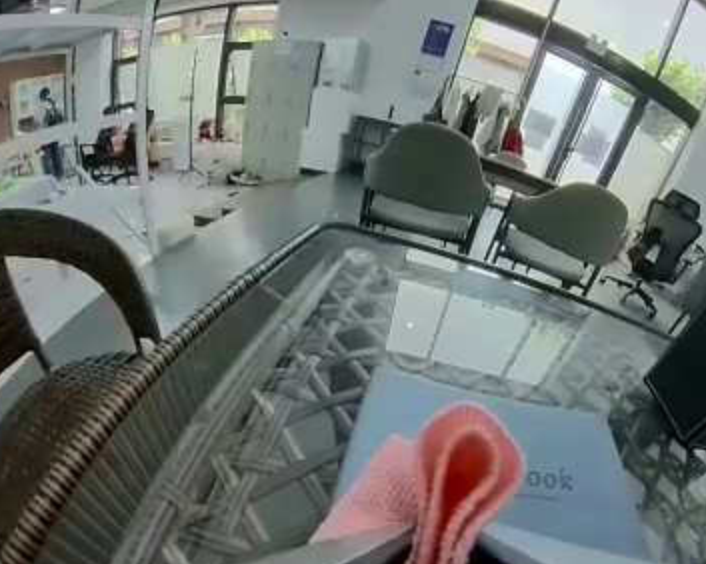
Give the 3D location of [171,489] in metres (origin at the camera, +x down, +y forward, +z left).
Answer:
(0.086, 0.115, 0.090)

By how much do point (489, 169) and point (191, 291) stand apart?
1517mm

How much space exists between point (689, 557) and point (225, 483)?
283 millimetres

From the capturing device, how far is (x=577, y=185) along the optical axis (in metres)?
0.872

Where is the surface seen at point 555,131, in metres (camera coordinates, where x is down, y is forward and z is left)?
(-2.312, 3.660, -2.617)

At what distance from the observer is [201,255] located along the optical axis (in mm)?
1814

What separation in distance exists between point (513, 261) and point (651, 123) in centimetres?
448.3

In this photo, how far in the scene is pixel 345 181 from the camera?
3.933 metres

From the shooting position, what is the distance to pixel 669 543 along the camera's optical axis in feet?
0.236

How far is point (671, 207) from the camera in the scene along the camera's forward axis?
1693 mm

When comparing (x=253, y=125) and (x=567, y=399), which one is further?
(x=253, y=125)

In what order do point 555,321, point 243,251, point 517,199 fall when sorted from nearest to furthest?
point 555,321
point 517,199
point 243,251

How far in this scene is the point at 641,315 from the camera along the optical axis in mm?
2031

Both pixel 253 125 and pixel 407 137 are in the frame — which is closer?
pixel 407 137

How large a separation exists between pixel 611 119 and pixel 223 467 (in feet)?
17.628

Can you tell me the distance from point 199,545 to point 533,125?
4.999 m

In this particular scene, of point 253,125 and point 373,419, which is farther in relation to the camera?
point 253,125

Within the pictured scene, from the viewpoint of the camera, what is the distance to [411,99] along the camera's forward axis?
388.8cm

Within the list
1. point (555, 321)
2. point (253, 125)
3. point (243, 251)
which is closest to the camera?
point (555, 321)

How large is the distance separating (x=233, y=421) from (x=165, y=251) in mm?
2016

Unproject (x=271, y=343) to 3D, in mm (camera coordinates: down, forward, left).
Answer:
(39, 209, 57)

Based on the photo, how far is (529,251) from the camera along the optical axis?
116.3 centimetres

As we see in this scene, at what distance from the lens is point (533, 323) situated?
27.5cm
